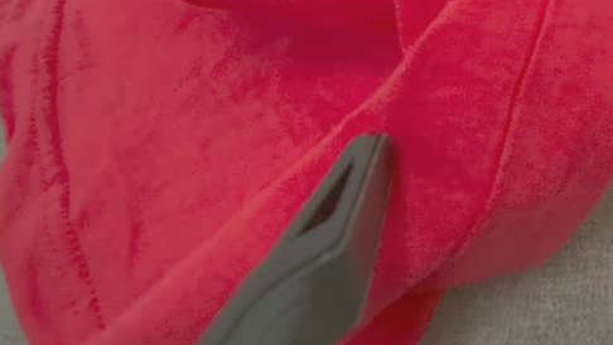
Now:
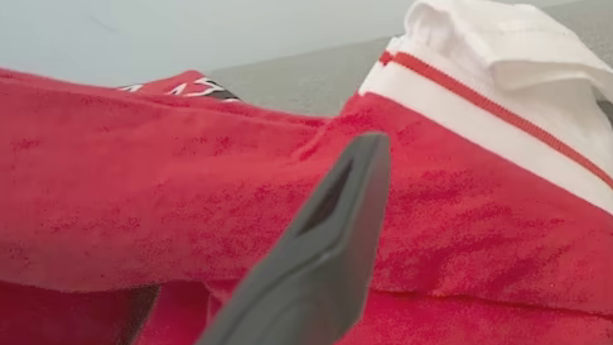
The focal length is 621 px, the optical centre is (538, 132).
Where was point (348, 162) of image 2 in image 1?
on the gripper
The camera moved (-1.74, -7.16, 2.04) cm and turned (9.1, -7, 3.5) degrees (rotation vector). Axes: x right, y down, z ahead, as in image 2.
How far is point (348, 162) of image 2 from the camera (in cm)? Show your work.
Same point in image 1: it moves with the camera, so can't triangulate
Depth ≈ 10.0 cm
